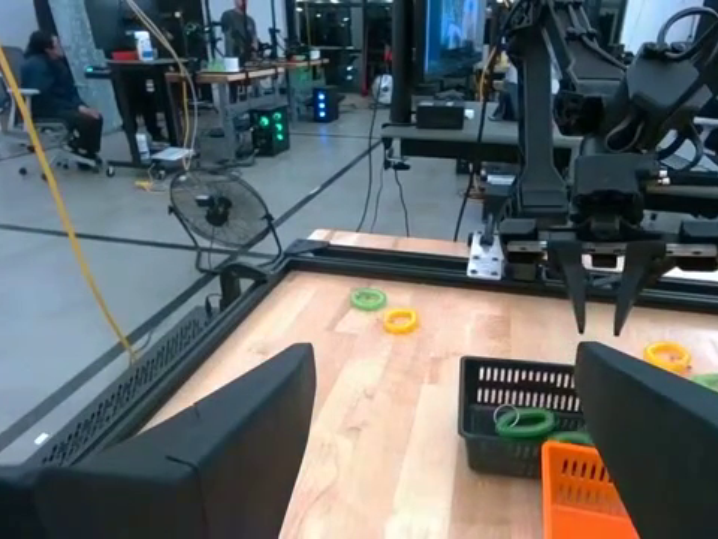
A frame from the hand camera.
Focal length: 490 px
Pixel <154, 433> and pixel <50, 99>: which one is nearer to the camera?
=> pixel <154, 433>
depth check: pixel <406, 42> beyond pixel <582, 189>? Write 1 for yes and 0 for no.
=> 1
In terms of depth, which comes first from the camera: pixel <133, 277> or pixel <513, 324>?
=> pixel <513, 324>
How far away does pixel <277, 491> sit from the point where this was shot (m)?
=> 0.084
